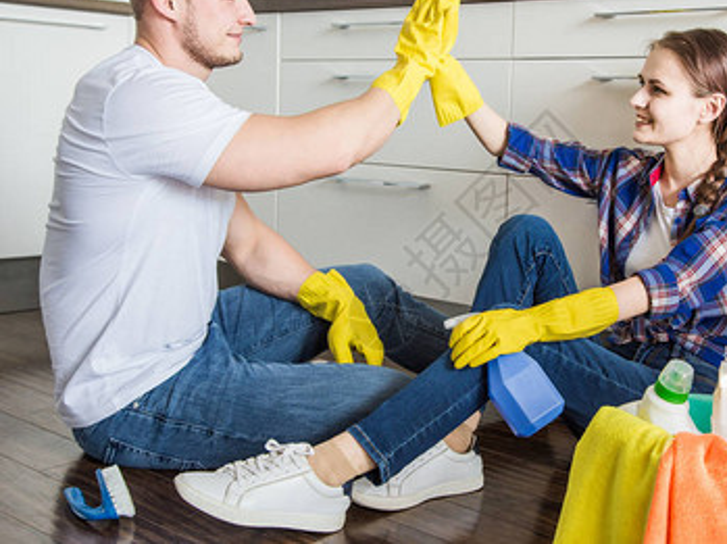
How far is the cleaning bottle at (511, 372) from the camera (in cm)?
140.2
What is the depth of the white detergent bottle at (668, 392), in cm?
109.6
